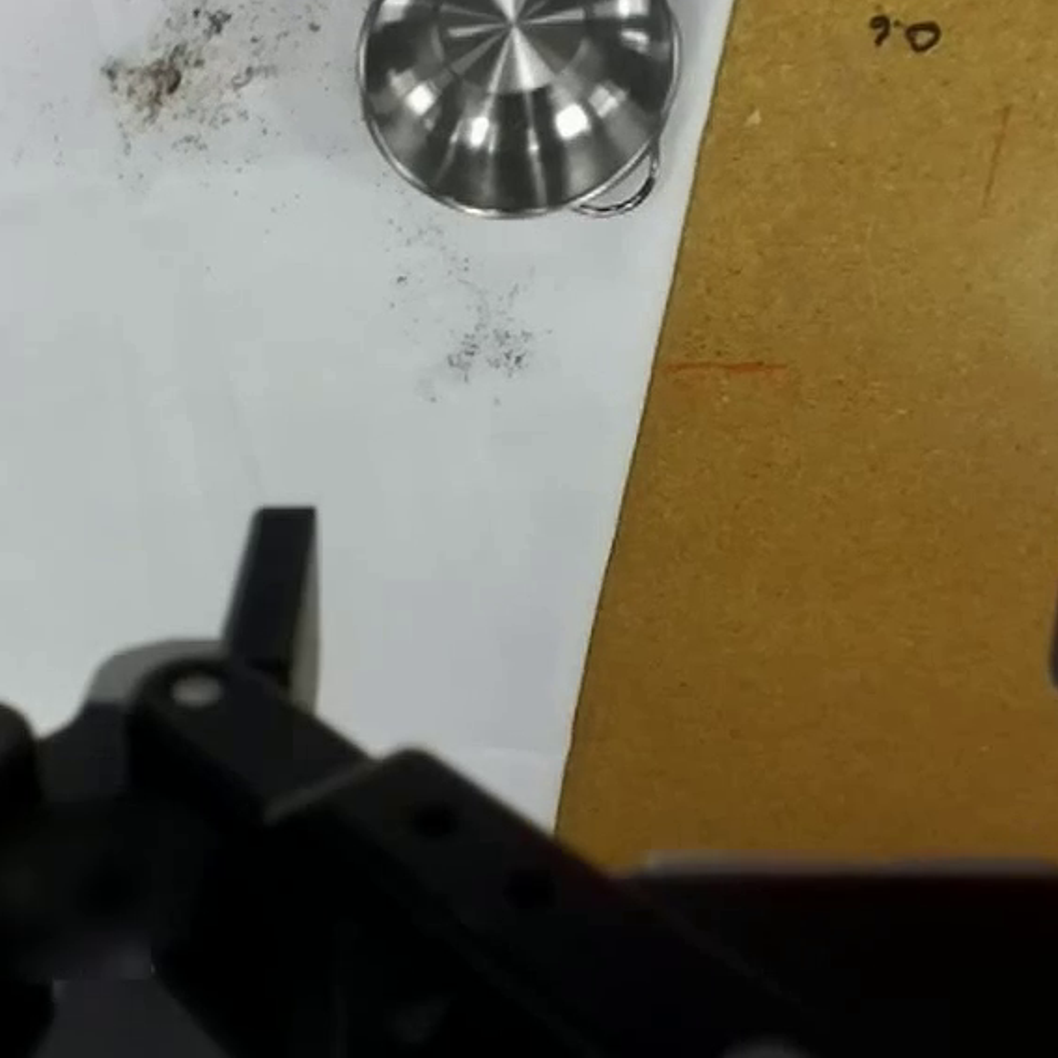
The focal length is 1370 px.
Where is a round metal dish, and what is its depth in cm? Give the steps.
Location: (521, 19)
Opposite edges: (361, 43), (678, 66)
Apparent size = sqrt((678 - 361)**2 + (66 - 43)**2) = 318 px
Physical size ~ 12.4 cm
Distance from the camera = focal length * physical size / apparent size = 1370 * 12.4 / 318 = 53.4 cm
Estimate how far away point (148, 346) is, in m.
0.646
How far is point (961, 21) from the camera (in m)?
0.554
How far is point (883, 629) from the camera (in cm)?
74.6
